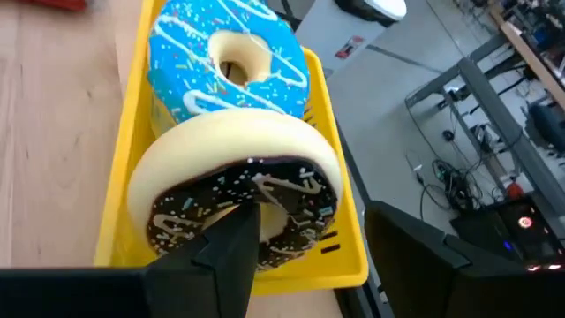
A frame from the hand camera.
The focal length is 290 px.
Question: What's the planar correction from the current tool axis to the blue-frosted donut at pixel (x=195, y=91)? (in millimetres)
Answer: left: 46mm, up: 42mm

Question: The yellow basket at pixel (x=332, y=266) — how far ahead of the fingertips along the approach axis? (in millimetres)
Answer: 22mm

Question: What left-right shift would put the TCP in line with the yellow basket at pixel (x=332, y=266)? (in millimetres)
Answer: right: 14mm

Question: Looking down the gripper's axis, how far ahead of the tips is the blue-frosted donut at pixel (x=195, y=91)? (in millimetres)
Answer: 20mm

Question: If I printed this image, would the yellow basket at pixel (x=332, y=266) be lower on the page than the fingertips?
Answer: yes

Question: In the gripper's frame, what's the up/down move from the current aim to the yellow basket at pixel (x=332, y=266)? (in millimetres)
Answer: down: 46mm

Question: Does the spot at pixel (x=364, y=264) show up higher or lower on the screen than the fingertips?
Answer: lower

